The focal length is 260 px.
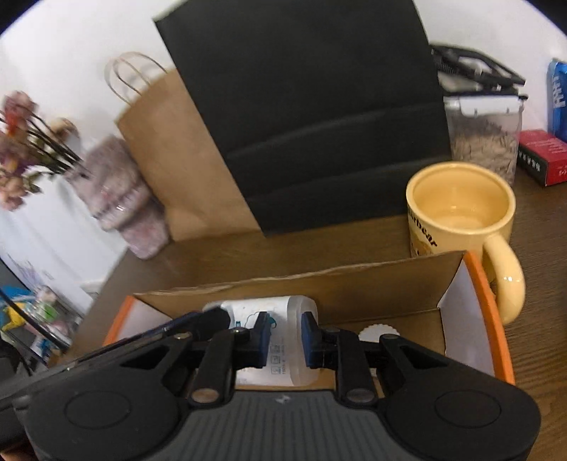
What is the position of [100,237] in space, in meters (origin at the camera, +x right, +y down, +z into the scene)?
(-0.576, -0.055, 0.677)

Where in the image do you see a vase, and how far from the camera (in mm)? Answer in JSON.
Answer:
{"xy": [121, 205], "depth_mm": 398}

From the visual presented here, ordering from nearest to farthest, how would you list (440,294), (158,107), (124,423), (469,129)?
1. (124,423)
2. (440,294)
3. (469,129)
4. (158,107)

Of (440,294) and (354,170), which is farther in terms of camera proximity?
(354,170)

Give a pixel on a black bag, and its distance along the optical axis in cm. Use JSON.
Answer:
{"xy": [312, 106], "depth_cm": 23.1}

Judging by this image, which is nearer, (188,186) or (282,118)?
(282,118)

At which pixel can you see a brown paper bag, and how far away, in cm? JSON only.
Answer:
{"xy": [170, 148], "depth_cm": 34.5}

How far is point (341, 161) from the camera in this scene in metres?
0.27

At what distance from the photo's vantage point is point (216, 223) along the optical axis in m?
0.41

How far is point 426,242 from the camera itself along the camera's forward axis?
0.589ft

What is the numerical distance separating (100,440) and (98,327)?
1.615ft

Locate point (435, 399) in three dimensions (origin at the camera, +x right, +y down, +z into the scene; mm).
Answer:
(36, 35, 49)

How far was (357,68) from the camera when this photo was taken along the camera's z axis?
0.19 m

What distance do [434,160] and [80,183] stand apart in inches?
20.83

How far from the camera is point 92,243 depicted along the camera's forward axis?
71.7cm

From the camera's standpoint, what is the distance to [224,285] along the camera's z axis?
225 millimetres

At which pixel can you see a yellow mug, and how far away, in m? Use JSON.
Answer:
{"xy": [461, 209], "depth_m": 0.206}

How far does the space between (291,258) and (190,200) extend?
20.0cm

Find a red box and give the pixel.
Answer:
(542, 155)

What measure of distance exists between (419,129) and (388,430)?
265 millimetres

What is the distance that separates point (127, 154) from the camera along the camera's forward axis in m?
0.40

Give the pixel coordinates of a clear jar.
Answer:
[482, 141]

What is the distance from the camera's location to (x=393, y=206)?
11.38 inches
